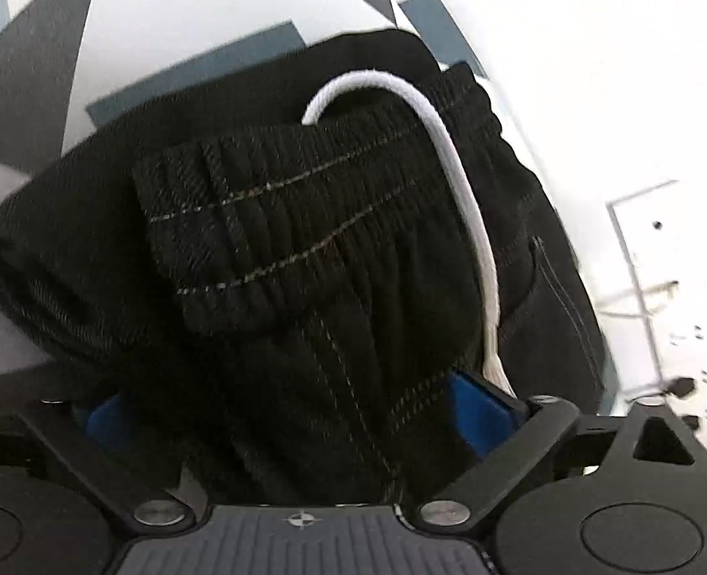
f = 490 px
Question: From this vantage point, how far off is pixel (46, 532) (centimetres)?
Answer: 5.0 cm.

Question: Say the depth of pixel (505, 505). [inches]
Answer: 2.7 in.

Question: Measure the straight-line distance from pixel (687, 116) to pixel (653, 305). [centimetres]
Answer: 25.4 cm.

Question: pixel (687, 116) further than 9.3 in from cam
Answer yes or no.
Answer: Yes.

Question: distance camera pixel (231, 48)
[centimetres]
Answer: 21.3 cm.

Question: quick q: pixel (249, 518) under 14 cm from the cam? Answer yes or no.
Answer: Yes.

